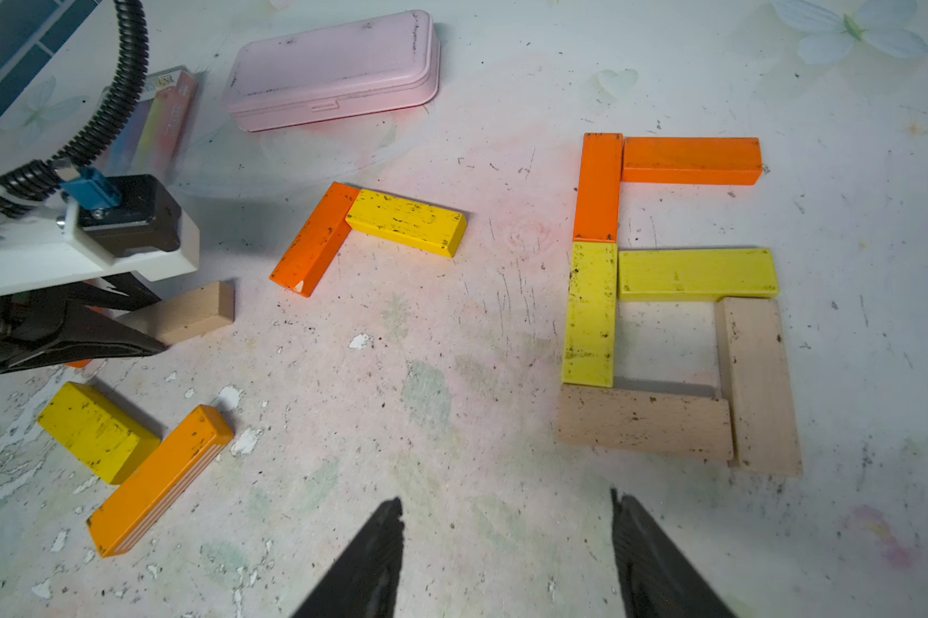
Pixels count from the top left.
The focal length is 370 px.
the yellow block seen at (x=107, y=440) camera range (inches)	10
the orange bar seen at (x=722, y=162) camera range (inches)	10
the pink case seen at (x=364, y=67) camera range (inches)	13
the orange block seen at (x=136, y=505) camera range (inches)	9
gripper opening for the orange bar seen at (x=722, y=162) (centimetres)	3
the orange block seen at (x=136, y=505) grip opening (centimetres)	3
